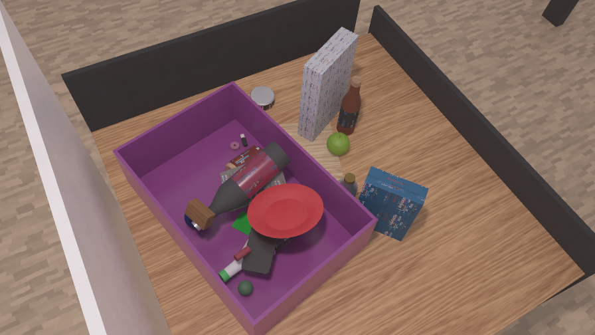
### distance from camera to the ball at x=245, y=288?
1.18m

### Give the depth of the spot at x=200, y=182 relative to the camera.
1.38m

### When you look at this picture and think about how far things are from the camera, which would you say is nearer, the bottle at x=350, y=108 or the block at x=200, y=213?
the block

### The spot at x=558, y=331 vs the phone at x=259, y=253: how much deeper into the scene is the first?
0.64m

